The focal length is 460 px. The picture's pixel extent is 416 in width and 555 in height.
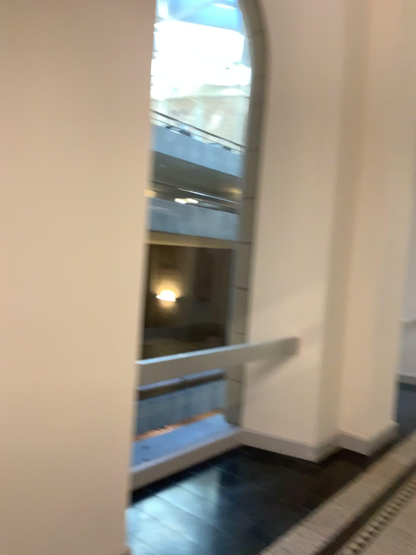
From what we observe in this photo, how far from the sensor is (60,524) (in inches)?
77.1

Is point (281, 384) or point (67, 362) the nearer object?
point (67, 362)

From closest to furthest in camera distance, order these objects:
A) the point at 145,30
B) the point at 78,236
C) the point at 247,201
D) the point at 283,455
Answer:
the point at 78,236
the point at 145,30
the point at 283,455
the point at 247,201

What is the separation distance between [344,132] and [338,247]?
3.06 feet

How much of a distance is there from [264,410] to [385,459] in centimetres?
107

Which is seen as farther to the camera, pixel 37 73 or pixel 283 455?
pixel 283 455

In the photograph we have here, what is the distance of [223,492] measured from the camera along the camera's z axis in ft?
10.0

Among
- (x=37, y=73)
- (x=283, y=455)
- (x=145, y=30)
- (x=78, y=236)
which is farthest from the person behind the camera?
(x=283, y=455)

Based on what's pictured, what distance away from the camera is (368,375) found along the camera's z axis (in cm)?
397

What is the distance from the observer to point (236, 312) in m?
4.06

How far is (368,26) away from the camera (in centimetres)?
394

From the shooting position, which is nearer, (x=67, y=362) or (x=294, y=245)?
(x=67, y=362)

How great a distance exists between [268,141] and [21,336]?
278 centimetres

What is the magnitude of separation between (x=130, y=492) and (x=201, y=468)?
2.21 feet

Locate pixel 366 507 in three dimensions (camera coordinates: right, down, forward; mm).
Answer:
(1016, 1494, 2994)

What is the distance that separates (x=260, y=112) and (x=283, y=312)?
1.68m

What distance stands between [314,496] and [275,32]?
3558mm

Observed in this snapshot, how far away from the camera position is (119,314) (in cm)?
211

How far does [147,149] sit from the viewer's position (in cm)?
215

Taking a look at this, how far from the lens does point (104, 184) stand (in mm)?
1996

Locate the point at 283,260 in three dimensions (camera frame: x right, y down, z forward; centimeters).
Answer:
(62, -13, 382)

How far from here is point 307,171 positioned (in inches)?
147

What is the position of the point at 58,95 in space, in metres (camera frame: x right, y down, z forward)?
(-0.58, -0.70, 1.80)
